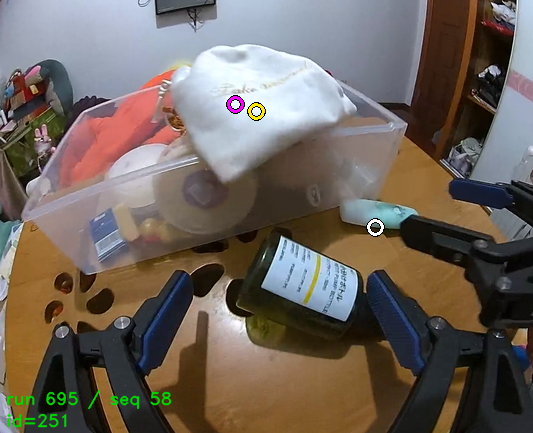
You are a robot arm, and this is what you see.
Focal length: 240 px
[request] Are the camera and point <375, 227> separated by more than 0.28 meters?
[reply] No
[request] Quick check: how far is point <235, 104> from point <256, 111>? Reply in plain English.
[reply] The real-world distance between point <235, 104> and point <256, 111> is approximately 0.010 meters.
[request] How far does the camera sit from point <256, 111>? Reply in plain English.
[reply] The depth at point <256, 111> is 0.102 meters.
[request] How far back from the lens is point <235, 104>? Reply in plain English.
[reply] The picture puts point <235, 104> at a depth of 0.102 meters.
